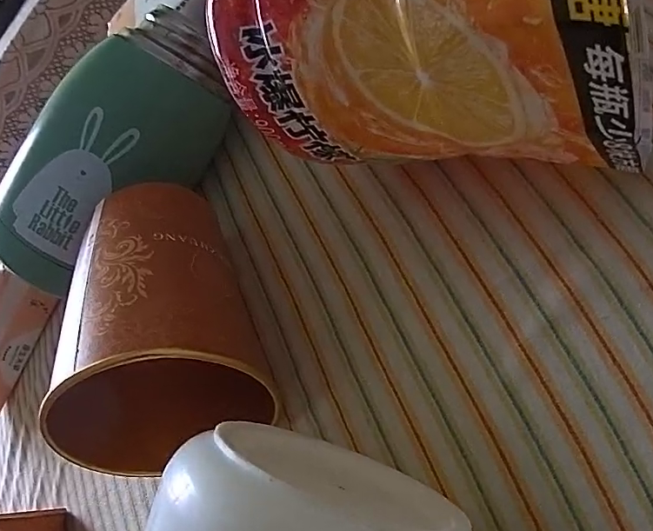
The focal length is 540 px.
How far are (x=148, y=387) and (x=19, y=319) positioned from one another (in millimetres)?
164

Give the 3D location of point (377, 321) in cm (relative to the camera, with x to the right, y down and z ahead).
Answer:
(1.5, 1.7, 16.1)

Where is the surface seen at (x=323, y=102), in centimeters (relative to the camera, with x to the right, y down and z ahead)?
(0.0, -3.8, 12.2)

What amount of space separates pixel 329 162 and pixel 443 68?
5.8 cm

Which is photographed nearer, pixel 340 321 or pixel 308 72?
pixel 308 72

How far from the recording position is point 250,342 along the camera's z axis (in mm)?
154

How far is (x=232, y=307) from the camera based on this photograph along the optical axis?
160 mm

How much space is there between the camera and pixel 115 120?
0.618 feet

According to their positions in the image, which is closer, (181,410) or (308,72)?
(308,72)

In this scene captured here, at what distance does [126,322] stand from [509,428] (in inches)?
4.05

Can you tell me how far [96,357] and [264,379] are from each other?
0.152 feet

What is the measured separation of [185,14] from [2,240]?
0.119 metres

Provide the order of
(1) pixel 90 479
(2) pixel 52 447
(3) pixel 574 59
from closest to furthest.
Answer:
(3) pixel 574 59 < (2) pixel 52 447 < (1) pixel 90 479

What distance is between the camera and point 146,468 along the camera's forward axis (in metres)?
0.170

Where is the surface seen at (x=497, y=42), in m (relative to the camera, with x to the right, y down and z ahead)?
(0.032, -0.044, 0.092)

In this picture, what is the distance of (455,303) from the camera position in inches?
5.84

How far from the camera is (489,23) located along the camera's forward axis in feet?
0.298

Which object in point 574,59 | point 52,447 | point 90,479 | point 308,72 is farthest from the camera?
point 90,479

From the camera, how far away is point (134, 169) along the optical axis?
196 mm

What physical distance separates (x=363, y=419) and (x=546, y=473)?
0.185 ft

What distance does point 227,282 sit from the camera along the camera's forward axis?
16.9cm

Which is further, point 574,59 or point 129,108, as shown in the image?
point 129,108

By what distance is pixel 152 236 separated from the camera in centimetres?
16.3
